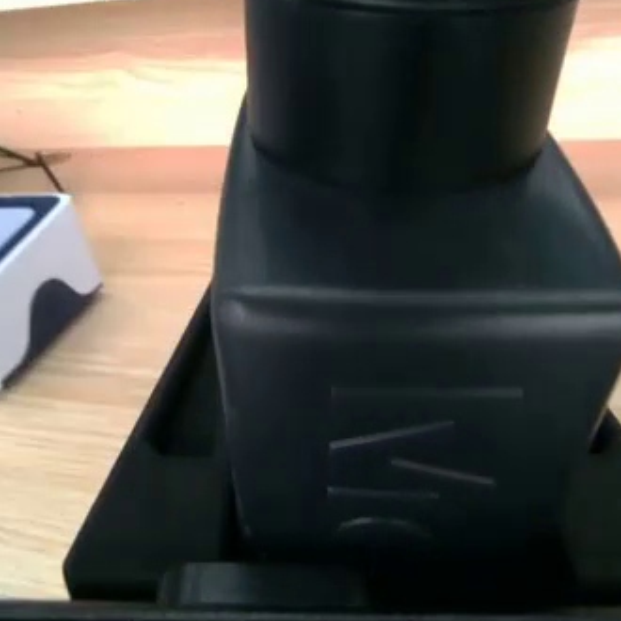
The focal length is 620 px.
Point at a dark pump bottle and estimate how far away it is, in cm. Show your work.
Location: (426, 311)
Opposite edges: (217, 258), (620, 258)
Apparent size = 620 - 217 = 403 px
True size ≈ 3.8 cm
Depth = focal length * true size / apparent size = 620 * 3.8 / 403 = 5.8 cm
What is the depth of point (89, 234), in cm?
49.3
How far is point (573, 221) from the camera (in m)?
0.061
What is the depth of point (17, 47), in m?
0.647
